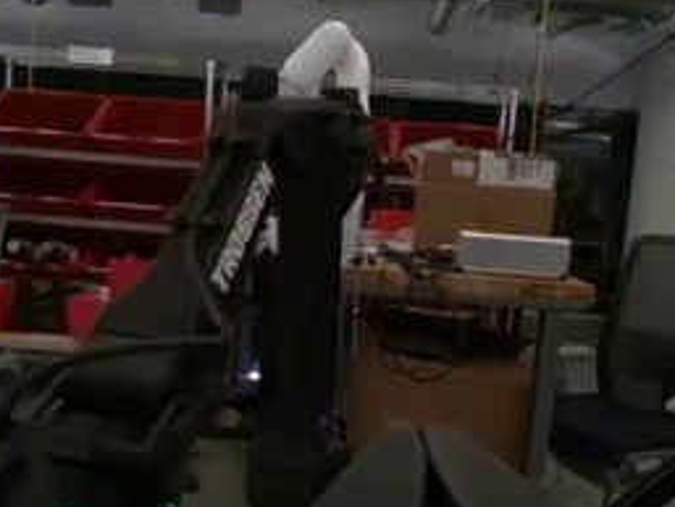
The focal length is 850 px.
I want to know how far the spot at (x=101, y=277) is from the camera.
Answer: Approx. 2.22 metres
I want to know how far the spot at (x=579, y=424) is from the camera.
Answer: Approx. 2.60 metres
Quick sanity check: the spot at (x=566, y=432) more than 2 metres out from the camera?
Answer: Yes
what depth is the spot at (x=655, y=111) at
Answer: Approx. 5.07 metres
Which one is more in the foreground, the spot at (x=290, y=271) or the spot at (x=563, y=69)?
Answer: The spot at (x=290, y=271)
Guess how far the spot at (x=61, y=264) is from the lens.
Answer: Approx. 2.18 metres
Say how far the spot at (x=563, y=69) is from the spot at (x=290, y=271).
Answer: Approx. 4.88 metres
